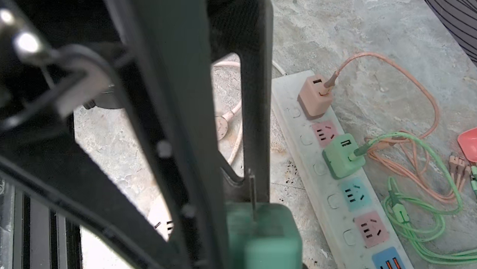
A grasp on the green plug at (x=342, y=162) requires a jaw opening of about 4 cm.
